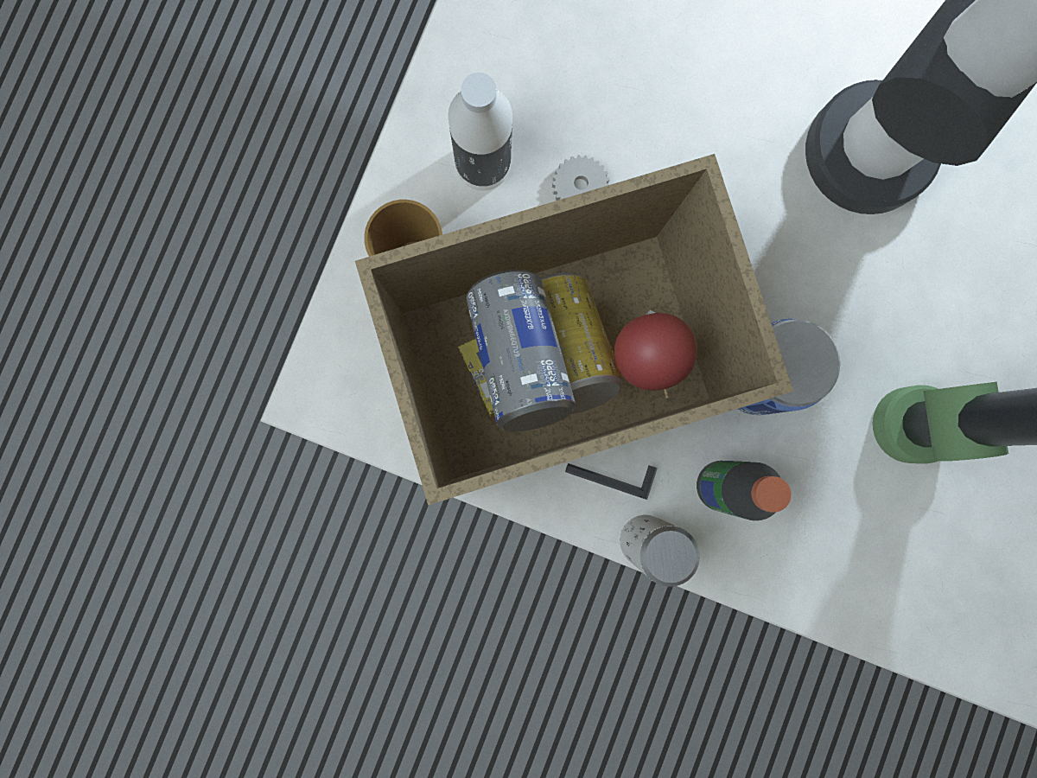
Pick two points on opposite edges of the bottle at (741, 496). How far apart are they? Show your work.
Physical span ~ 5.0 cm
Opposite edges: (737, 516), (750, 462)
Apparent span = sqrt((750 - 737)**2 + (516 - 462)**2) = 56 px
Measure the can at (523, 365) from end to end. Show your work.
Physical span ~ 13.1 cm
Opposite edges: (500, 271), (539, 427)
Apparent span = sqrt((539 - 500)**2 + (427 - 271)**2) = 161 px
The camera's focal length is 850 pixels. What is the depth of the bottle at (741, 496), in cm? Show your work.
Depth = focal length * physical span / apparent span = 850 * 5.0 / 56 = 75.9 cm
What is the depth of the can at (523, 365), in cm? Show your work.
Depth = focal length * physical span / apparent span = 850 * 13.1 / 161 = 69.2 cm
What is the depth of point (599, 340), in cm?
73.4
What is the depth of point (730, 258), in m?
0.686
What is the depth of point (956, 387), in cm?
75.7
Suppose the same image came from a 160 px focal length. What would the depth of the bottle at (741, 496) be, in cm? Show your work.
Depth = focal length * physical span / apparent span = 160 * 5.0 / 56 = 14.3 cm
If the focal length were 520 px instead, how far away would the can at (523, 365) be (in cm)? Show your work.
Depth = focal length * physical span / apparent span = 520 * 13.1 / 161 = 42.3 cm
